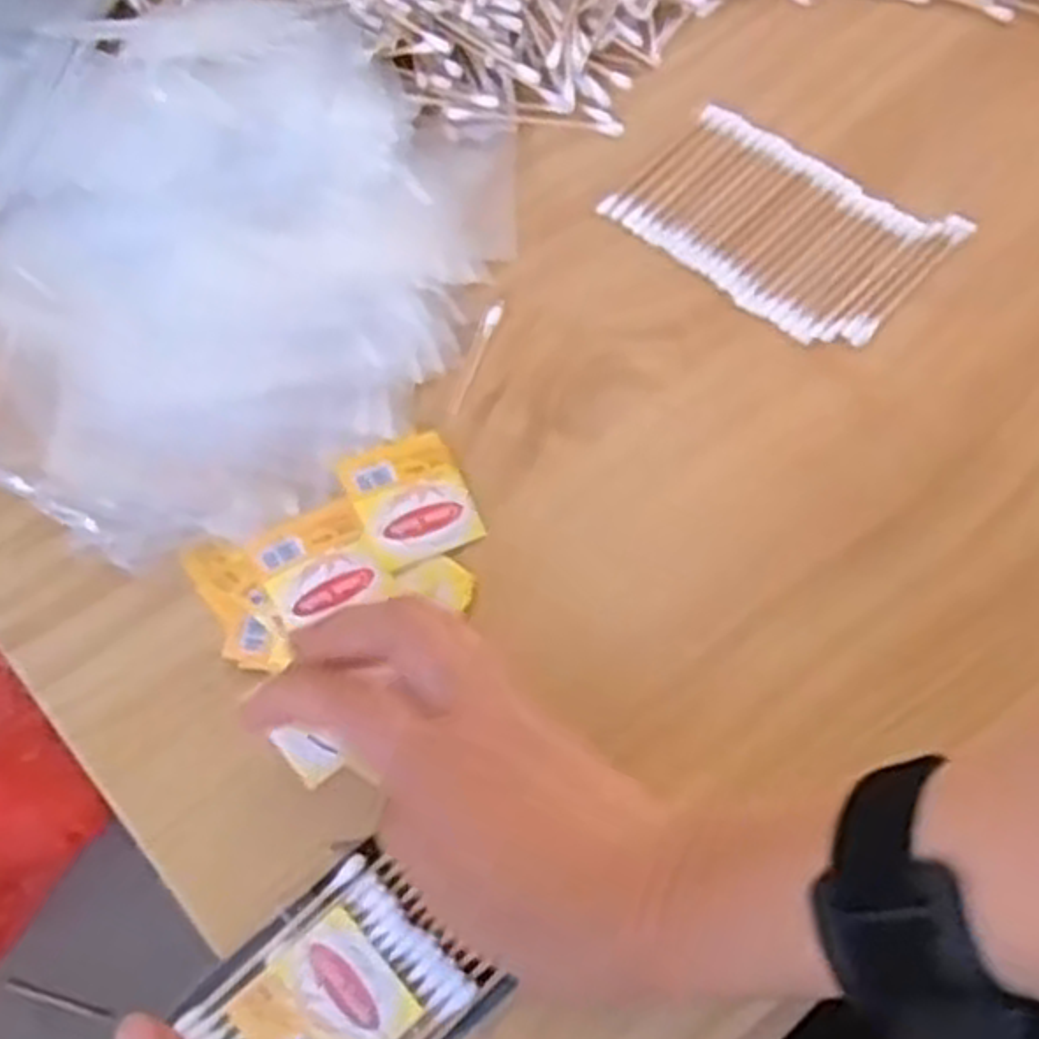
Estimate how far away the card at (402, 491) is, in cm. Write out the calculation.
Endpoints: (386, 442), (434, 558)
Real size ≈ 4.3 cm
Size in the image = √((434 − 386)² + (558 − 442)²) = 126 px
Focal length ≈ 1260 px
Depth = focal length × real size ÷ size in the image = 1260 × 4.3 ÷ 126 = 43.0 cm
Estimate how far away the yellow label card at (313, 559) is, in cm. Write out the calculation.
Endpoints: (261, 611), (376, 553)
Real size ≈ 4.4 cm
Size in the image = √((376 − 261)² + (611 − 553)²) = 129 px
Depth = focal length × real size ÷ size in the image = 1260 × 4.4 ÷ 129 = 43.0 cm
